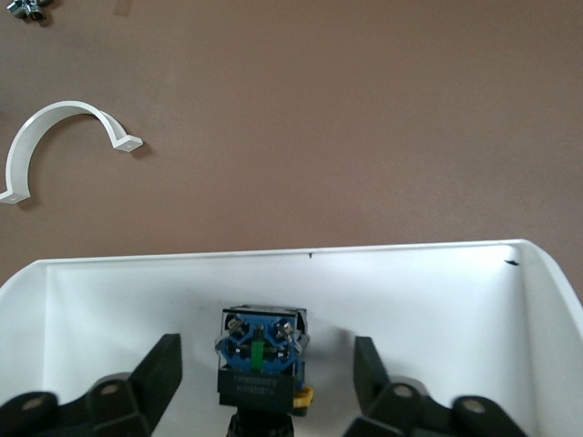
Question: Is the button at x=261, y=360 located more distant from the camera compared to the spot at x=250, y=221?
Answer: No

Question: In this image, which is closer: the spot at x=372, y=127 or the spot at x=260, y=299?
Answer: The spot at x=260, y=299

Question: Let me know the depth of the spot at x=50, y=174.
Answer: About 45.9 cm

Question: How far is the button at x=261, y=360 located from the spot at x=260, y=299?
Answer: About 3.6 cm

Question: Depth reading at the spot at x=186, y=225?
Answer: About 41.7 cm

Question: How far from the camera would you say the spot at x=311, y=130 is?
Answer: About 39.8 cm

